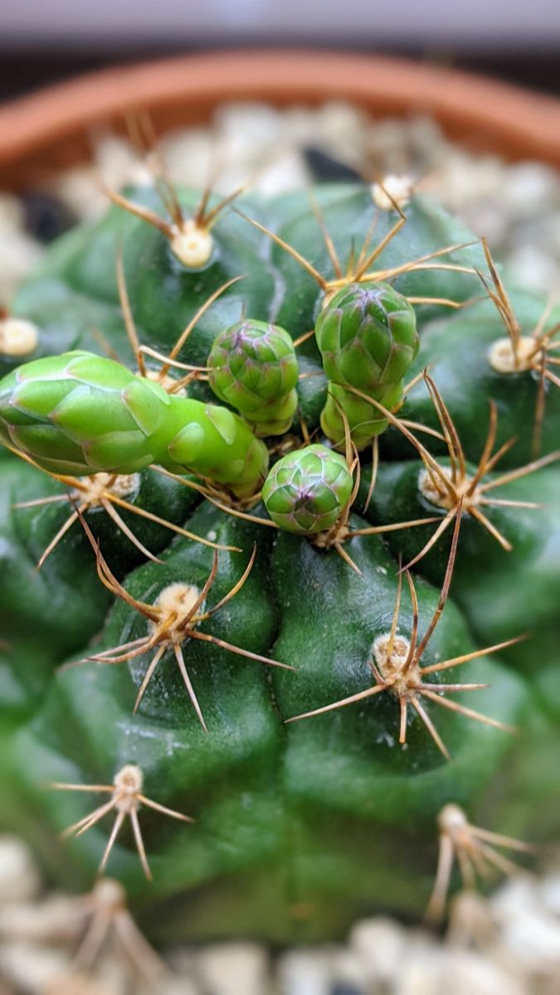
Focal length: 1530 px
Which of these is closer to the viewer: the white pebble located at (379, 948) or the green flower bud located at (256, 374)? -> green flower bud
What's the z-distance of the white woolly areole located at (104, 487) from the camera in centimeters? A rough figure will do. Number only. -> 16
How far is the white woolly areole located at (104, 487) from the white pebble located at (379, 948) in centimeters? A rough figure will do. Number only. -> 8
